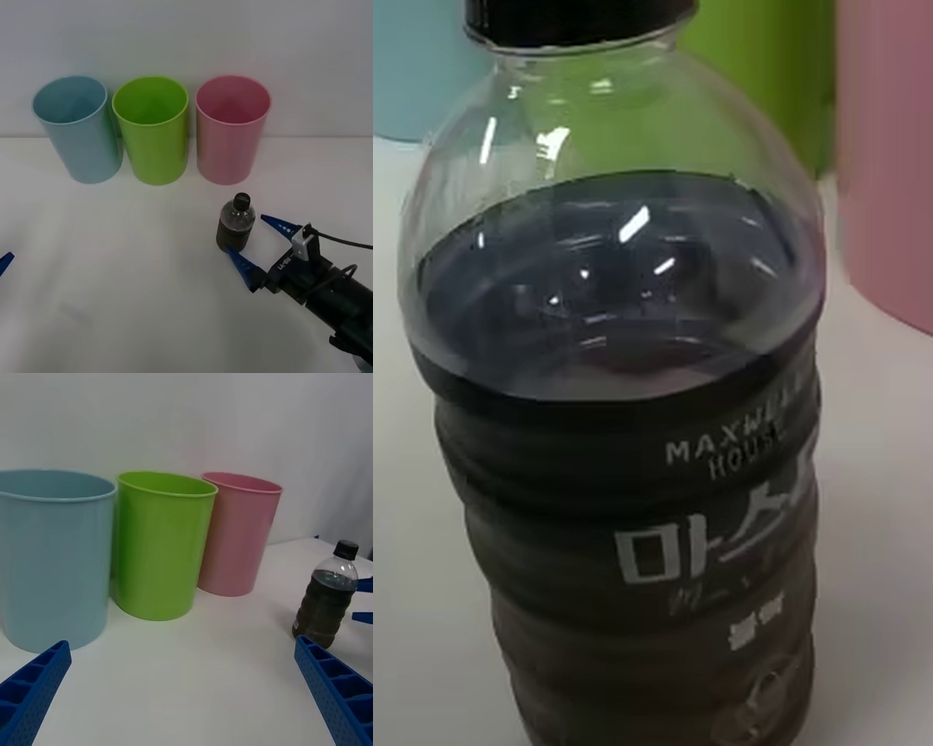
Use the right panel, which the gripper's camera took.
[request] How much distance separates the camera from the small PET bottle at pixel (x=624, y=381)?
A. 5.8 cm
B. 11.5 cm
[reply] B.
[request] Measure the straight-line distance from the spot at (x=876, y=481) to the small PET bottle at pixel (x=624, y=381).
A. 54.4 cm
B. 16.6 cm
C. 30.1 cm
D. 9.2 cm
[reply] B.
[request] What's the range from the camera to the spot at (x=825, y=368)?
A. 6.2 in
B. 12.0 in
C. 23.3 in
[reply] B.
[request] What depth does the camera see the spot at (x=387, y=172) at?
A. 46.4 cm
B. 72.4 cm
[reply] A.
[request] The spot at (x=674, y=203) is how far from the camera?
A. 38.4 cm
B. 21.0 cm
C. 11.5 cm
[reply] C.
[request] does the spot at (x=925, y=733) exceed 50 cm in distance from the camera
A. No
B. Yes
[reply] A.
